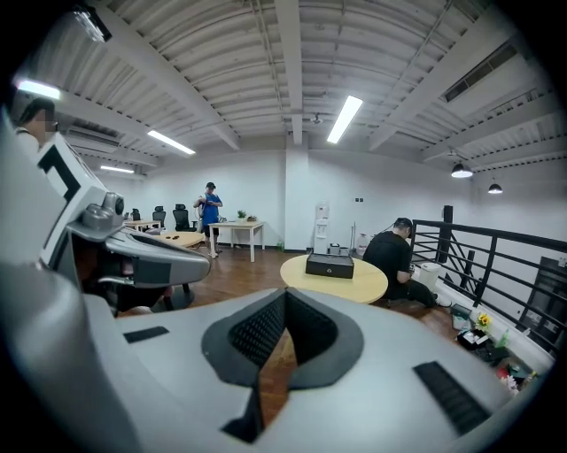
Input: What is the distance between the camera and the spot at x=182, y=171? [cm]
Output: The spot at x=182, y=171 sits about 355.9 cm away.
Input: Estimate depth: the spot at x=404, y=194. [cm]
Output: Looks like 284.3 cm.
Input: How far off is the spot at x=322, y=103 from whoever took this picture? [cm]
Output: About 185.2 cm.
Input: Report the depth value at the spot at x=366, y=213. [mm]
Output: Approximately 3080 mm.
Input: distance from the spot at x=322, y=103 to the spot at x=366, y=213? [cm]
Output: I get 263.6 cm.
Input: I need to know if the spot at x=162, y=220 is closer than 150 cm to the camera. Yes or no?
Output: No
